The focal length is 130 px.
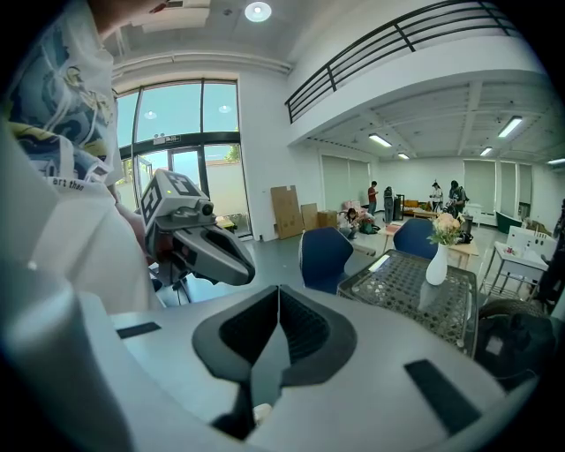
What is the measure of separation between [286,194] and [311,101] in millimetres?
2370

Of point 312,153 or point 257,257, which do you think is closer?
point 257,257

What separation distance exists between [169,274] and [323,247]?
92.6 centimetres

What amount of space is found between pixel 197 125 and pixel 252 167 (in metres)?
1.826

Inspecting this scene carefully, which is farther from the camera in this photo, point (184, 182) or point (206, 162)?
point (206, 162)

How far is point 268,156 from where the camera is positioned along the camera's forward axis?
3.242 meters

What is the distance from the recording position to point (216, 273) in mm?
130

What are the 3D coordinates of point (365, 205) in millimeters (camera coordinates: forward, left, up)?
(5325, -3651, 764)

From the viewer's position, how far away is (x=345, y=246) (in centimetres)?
96.9

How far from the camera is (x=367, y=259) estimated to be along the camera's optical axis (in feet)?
6.146

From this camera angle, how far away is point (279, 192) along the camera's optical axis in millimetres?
3286

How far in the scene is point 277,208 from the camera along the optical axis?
10.878ft

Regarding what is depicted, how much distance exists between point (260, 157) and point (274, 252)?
7.718ft

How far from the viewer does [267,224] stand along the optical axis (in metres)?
3.477

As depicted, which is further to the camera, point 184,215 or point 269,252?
point 269,252

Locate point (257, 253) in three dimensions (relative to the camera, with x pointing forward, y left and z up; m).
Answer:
(2.766, 0.534, -0.667)

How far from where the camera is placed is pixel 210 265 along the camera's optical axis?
0.129 metres
